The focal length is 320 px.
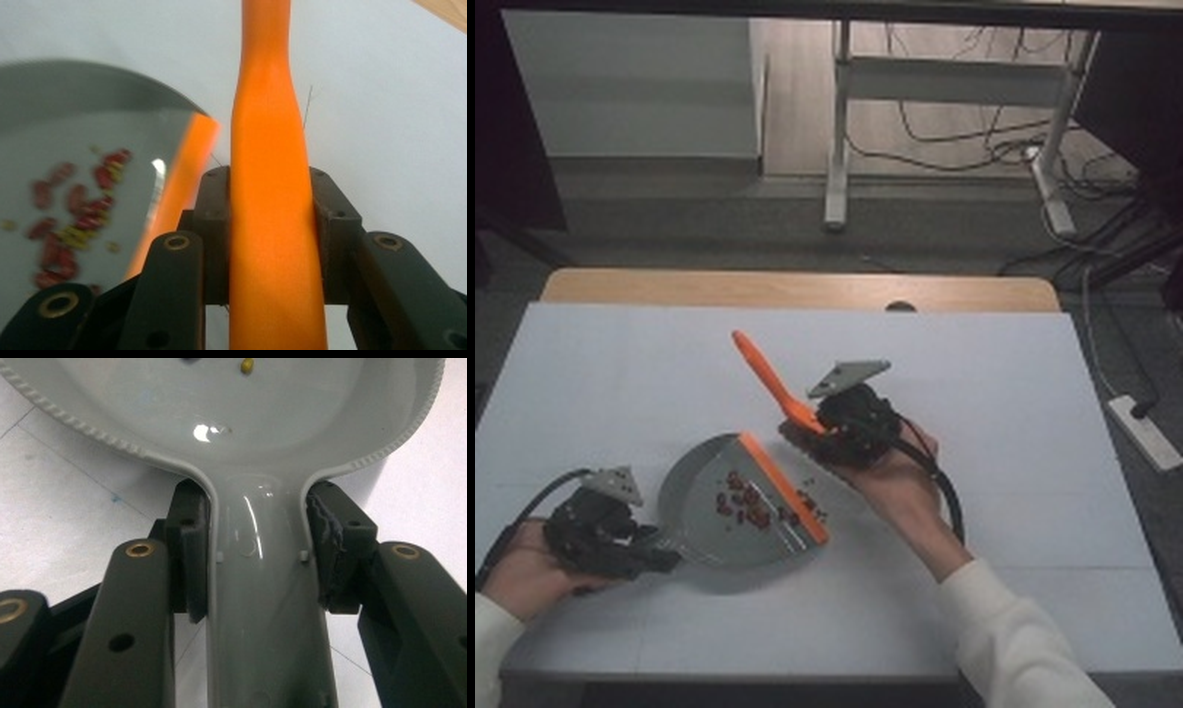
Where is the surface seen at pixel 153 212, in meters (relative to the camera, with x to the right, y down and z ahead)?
(-0.043, 0.020, 0.171)

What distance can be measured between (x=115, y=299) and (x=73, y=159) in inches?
5.57

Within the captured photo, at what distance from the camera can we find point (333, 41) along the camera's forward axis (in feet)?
0.790

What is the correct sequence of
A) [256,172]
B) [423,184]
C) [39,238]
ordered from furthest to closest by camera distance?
[423,184] → [39,238] → [256,172]

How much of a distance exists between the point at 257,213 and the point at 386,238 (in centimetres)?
3.1

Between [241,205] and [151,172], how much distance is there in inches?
4.29

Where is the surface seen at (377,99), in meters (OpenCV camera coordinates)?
(0.098, -0.051, 0.216)

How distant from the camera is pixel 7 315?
14.5 cm

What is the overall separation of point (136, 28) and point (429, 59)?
222 mm

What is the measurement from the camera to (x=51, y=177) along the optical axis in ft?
0.585

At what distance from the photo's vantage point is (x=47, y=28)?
0.233m

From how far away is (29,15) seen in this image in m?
0.239

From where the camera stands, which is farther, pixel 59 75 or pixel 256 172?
pixel 59 75

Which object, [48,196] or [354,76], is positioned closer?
[48,196]

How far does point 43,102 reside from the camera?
203mm

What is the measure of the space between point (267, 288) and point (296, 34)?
220 millimetres

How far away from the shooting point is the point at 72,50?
0.225 m

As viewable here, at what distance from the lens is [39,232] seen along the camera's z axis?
0.164 meters

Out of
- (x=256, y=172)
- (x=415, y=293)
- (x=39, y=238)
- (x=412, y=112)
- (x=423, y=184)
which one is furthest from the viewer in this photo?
(x=412, y=112)

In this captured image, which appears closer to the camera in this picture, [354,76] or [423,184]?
[423,184]

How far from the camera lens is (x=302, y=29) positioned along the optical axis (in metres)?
0.245

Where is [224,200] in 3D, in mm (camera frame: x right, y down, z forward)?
(-3, 7, 87)

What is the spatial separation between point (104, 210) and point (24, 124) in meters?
0.081
